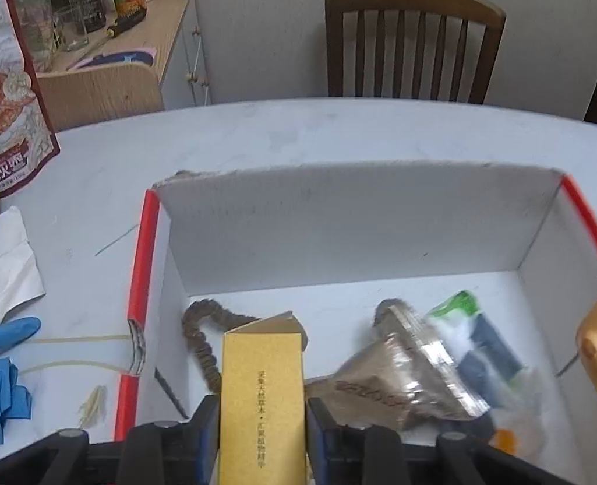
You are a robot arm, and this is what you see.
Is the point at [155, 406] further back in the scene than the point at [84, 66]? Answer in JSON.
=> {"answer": false}
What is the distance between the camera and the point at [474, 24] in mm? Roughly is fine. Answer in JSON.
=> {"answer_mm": 940}
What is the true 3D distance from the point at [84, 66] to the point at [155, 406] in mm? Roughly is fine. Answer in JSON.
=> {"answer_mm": 578}
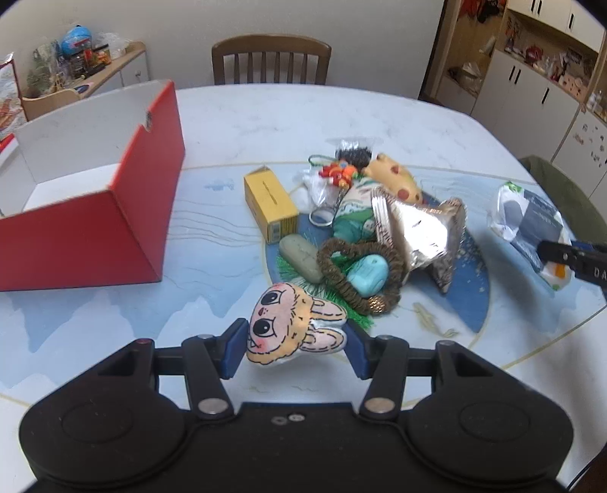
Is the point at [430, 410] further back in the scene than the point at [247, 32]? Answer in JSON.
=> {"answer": false}
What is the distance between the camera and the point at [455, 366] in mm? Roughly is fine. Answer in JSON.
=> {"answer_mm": 82}
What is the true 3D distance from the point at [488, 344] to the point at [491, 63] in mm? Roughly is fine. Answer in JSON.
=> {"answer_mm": 2686}
